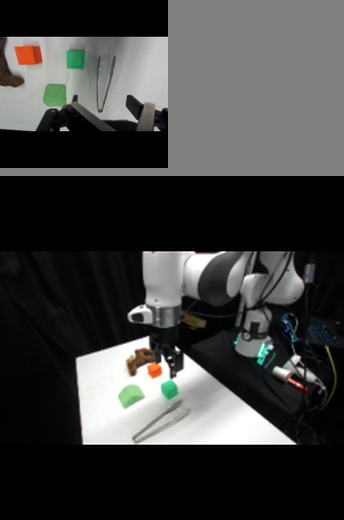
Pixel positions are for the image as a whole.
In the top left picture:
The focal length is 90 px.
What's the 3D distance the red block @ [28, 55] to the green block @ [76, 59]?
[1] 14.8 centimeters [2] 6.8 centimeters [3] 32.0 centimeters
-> 1
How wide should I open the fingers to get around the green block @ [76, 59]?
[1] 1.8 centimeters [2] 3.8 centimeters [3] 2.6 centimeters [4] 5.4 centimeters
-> 4
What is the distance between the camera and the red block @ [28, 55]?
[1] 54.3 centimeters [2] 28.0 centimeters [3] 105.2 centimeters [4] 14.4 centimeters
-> 2
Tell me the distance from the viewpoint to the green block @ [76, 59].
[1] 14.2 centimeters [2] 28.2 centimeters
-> 2
